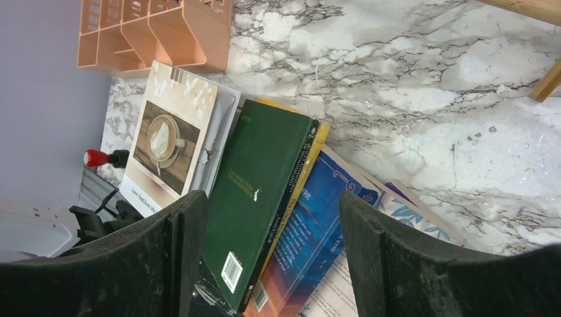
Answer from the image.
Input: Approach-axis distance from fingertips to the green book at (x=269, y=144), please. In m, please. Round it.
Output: ~0.14 meters
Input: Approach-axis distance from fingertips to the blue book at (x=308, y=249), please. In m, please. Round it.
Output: ~0.03 meters
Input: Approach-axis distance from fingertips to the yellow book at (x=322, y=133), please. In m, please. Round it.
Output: ~0.12 meters
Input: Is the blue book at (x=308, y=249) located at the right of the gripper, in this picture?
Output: yes
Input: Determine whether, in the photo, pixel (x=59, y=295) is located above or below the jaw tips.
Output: below
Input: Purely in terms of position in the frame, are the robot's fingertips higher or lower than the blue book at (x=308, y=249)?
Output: higher
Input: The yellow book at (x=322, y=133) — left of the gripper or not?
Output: no
